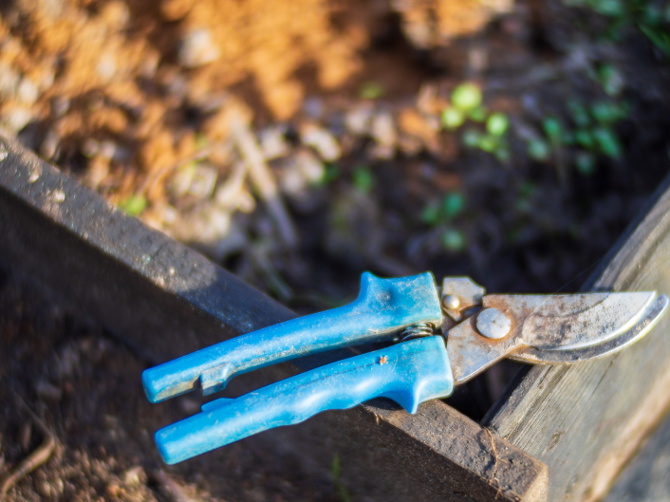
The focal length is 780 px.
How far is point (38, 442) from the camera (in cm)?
38.7
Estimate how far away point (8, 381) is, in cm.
40.1
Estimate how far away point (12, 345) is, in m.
0.408
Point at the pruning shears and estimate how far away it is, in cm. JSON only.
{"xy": [400, 367], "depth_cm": 28.0}
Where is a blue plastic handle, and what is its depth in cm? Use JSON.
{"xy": [315, 397], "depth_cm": 27.4}
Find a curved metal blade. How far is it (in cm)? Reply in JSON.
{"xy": [555, 328], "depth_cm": 29.3}
